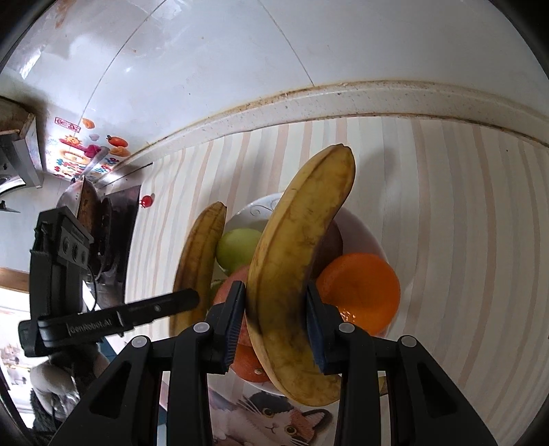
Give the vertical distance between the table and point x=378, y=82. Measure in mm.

44 millimetres

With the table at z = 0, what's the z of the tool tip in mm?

92 millimetres

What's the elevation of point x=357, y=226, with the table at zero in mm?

29 millimetres

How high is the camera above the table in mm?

210 millimetres

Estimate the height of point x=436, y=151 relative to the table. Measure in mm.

0 millimetres

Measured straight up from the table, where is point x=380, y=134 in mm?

0 millimetres

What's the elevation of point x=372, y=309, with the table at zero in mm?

73 millimetres

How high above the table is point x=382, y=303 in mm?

72 millimetres

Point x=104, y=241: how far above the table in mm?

60 millimetres

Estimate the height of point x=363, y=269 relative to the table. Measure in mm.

70 millimetres

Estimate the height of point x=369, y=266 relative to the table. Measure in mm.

68 millimetres

